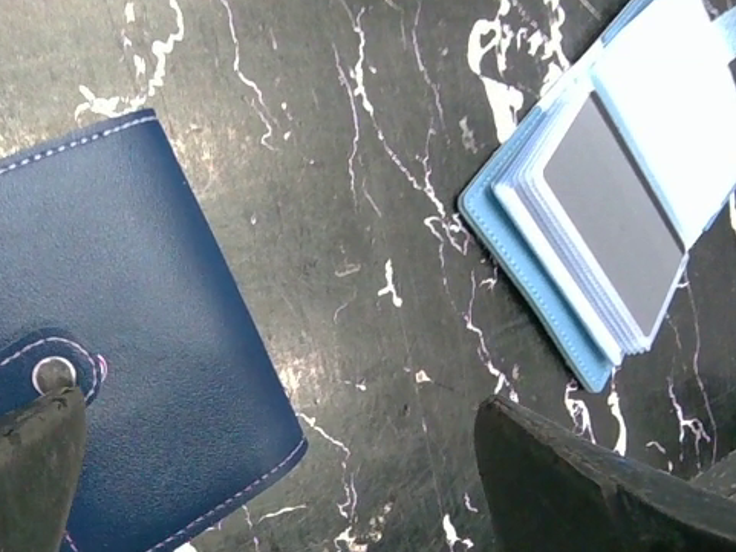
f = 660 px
In a sideways sweep starting at the far right edge of the camera view, does the gripper line up with the navy wallet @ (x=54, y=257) before or after its current spot?

after

Which side of the image, right or left, is farther from the navy wallet?

right

